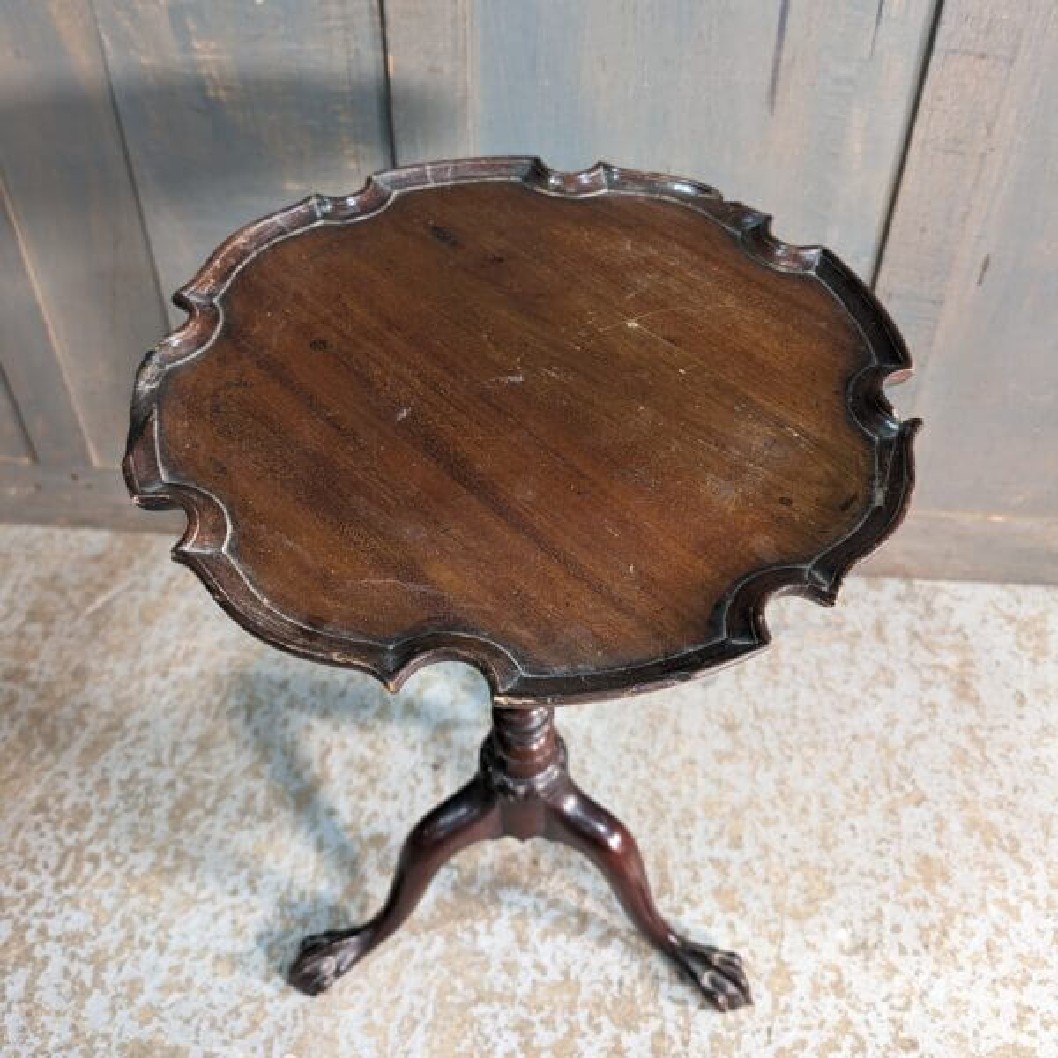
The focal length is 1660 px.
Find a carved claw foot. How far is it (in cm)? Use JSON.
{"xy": [325, 960], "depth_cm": 132.7}
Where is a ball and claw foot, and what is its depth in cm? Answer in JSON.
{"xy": [715, 974], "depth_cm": 132.3}
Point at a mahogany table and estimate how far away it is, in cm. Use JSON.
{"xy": [521, 461], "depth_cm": 107.9}
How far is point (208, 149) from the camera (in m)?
1.424
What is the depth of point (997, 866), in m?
1.411
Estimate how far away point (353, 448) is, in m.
1.085
